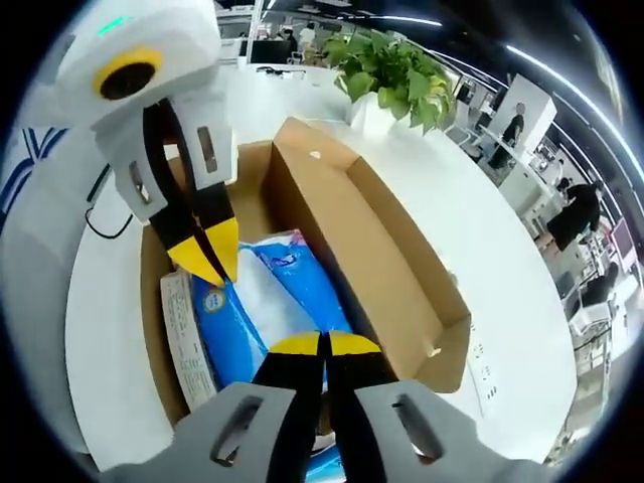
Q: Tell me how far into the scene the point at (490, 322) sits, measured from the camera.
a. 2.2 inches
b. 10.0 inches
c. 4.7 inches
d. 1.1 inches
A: b
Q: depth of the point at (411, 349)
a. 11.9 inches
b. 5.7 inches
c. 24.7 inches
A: b
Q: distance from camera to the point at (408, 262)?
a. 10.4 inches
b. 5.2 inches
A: a
